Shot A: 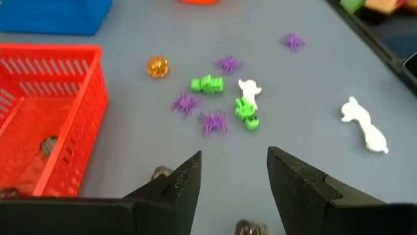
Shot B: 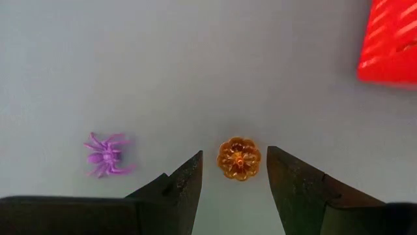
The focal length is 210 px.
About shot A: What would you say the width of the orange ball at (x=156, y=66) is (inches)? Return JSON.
{"value_in": 0.9}
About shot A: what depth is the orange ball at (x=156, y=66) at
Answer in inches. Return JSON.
{"value_in": 9.1}
